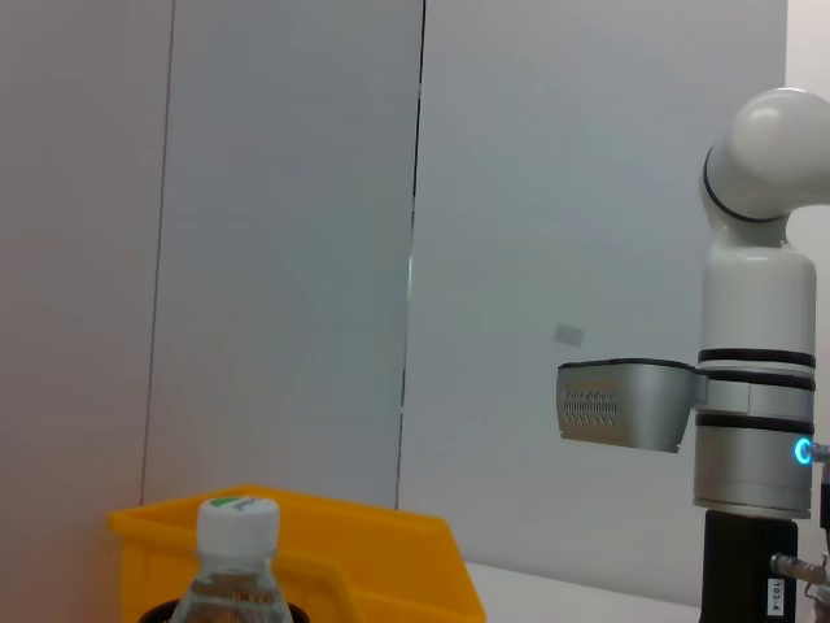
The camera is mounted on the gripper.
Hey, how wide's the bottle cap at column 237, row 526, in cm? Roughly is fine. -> 3cm wide.
